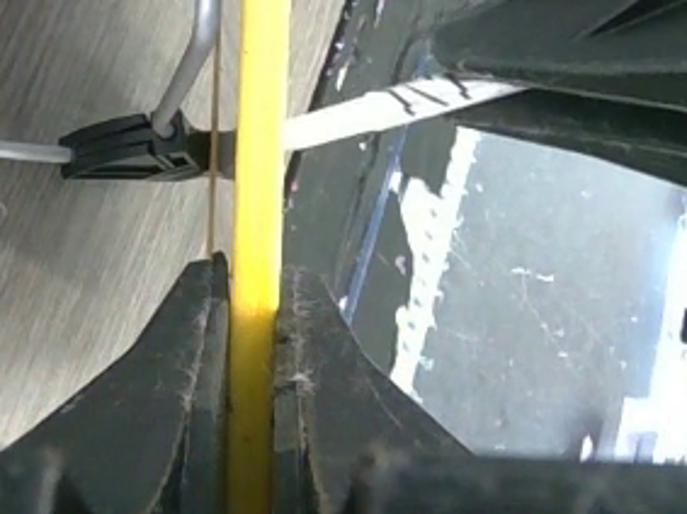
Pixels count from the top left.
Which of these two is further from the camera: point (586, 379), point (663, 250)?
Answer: Point (663, 250)
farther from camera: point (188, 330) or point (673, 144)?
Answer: Point (673, 144)
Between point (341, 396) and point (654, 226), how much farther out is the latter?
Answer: Roughly 28 inches
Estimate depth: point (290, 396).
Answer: Roughly 4 inches
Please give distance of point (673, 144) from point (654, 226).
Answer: Roughly 23 inches
